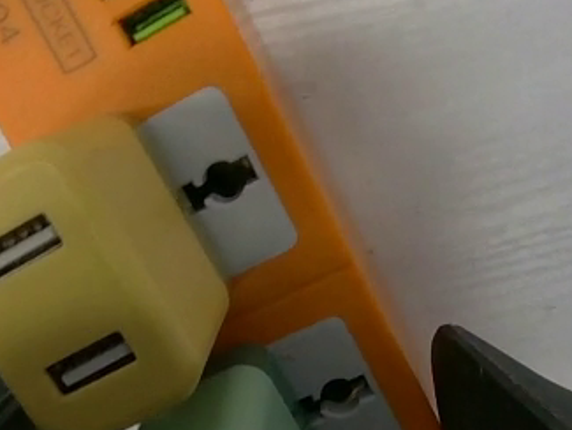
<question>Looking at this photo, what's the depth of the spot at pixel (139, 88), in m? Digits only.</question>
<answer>0.125</answer>
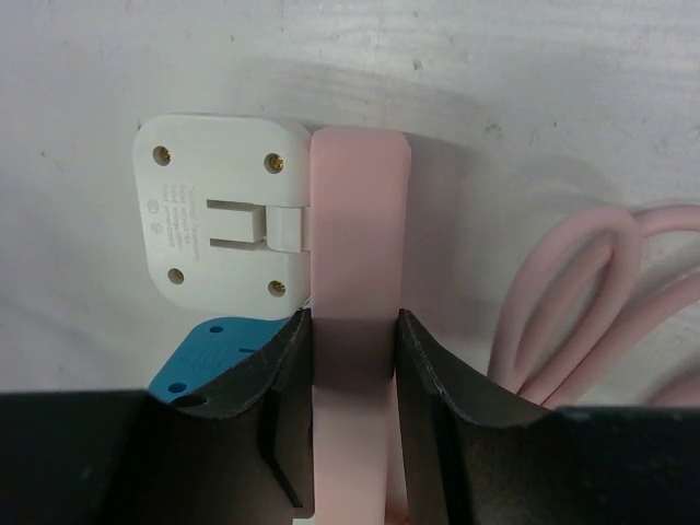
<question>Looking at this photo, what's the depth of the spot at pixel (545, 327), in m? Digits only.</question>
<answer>0.150</answer>
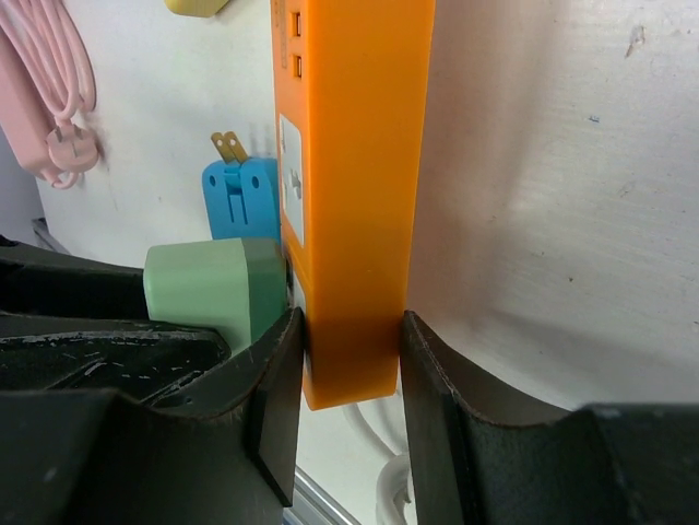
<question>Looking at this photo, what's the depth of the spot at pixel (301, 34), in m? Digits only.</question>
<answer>0.096</answer>
